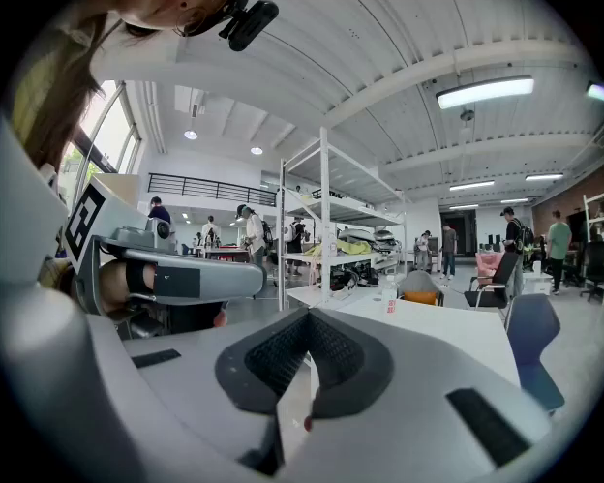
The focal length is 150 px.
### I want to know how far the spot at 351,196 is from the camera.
2.2 m

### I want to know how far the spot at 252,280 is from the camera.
0.1 m

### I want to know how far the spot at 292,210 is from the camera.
1.3 m

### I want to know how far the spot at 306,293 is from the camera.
1.4 m

